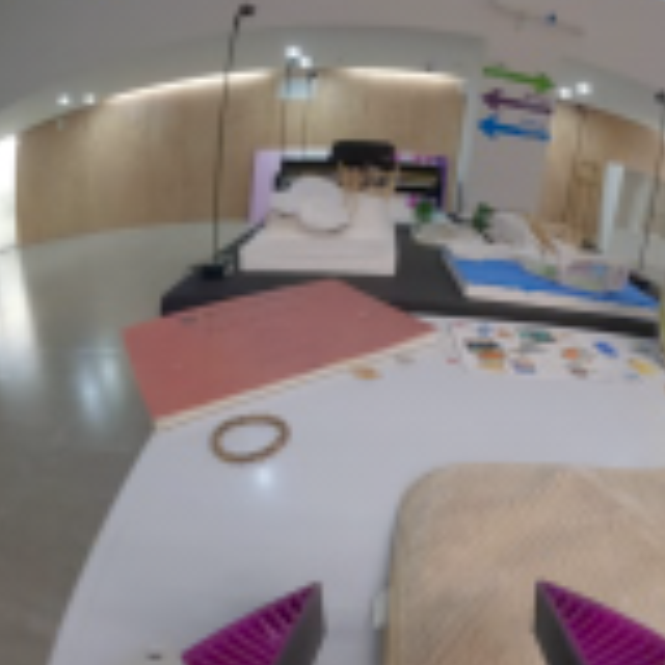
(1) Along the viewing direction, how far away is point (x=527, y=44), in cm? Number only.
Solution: 280.6
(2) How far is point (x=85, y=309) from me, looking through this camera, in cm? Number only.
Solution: 311.7
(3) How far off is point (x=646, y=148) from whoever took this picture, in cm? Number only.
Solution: 454.6
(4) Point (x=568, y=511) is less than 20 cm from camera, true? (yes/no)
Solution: no
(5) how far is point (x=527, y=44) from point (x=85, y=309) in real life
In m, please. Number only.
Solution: 3.882
